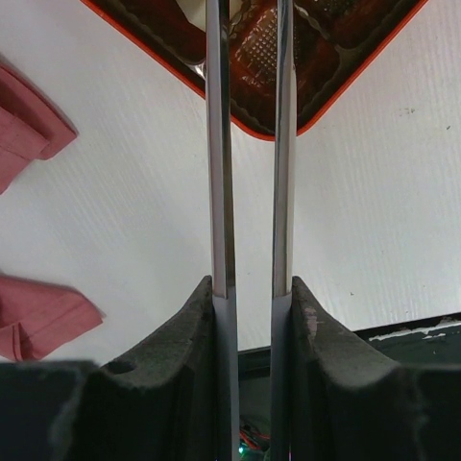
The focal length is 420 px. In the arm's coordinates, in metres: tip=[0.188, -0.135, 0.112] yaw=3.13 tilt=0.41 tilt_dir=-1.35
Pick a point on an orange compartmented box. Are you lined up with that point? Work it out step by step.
Orange compartmented box: pixel (345, 31)
Where the gripper would land: (271, 187)
Gap right in the picture ≈ 0.031 m
Gap up in the picture ≈ 0.079 m
Picture right, in the arm's axes = (cos(yaw), sin(yaw)) = (cos(3.13), sin(3.13)) = (-1.000, 0.012)
Picture up, in the arm's axes = (-sin(yaw), cos(yaw)) = (-0.012, -1.000)
Move = gap right · picture right + gap up · picture up = 0.031 · (-1.000, 0.012) + 0.079 · (-0.012, -1.000) = (-0.032, -0.079) m
Goal = tip + move = (0.188, -0.135) + (-0.032, -0.079) = (0.156, -0.214) m
Length of the move = √((-0.032)² + (-0.079)²) = 0.085 m
Lined up (within 0.02 m)? 0.085 ≥ 0.02, so no
